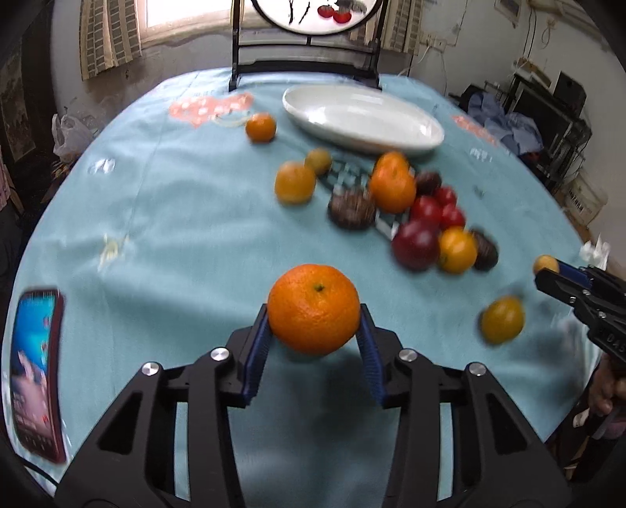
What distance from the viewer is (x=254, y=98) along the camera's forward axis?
14.35 inches

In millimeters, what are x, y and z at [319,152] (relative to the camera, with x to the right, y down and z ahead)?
(7, -98, 236)

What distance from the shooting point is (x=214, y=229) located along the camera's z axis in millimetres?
187

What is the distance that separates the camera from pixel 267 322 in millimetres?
102

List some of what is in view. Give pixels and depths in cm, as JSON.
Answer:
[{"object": "large orange", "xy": [314, 309], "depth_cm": 9.4}]

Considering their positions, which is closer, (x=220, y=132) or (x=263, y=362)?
(x=263, y=362)

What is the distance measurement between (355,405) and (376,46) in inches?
26.59

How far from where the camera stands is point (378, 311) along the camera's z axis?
0.520 feet

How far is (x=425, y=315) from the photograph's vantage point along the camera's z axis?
0.158 m

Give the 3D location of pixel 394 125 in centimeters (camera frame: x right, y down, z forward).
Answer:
(13.6, -20.5, 35.0)

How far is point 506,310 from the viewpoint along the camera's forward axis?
13.2 cm

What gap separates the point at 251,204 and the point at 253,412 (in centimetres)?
16.6

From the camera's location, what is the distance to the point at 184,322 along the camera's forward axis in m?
0.135

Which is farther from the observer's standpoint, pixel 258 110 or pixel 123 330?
pixel 258 110

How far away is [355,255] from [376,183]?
2.86 inches

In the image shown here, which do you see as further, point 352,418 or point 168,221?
point 168,221

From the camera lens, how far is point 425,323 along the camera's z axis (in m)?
0.155

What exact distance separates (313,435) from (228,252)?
0.457 ft
